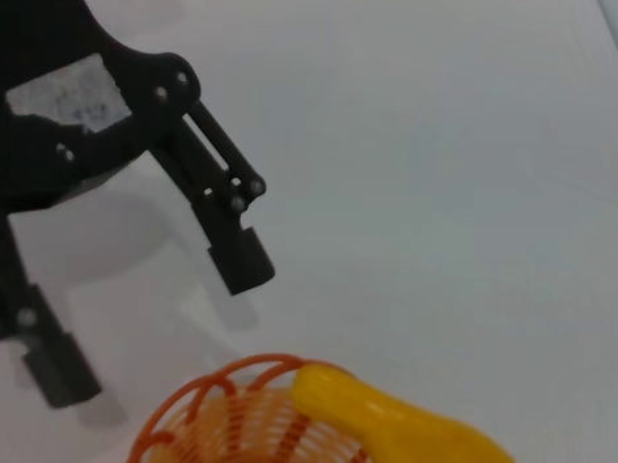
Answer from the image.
The distance between the lens and the spot at pixel <240, 75> is 39.3 centimeters.
Measured from the camera, the spot at pixel <104, 254> is 31.4 centimeters away.
Between the spot at pixel <534, 267> and the spot at pixel <564, 457>, the object deeper in the scene is the spot at pixel <534, 267>.
Of the spot at pixel <144, 442> and the spot at pixel <482, 245>, the one farther from the camera is the spot at pixel <482, 245>.
The spot at pixel <341, 115> is at a depth of 40.4 centimeters.
The vector from the spot at pixel <564, 457> to the spot at pixel <240, 75> has a length of 23.3 centimeters.
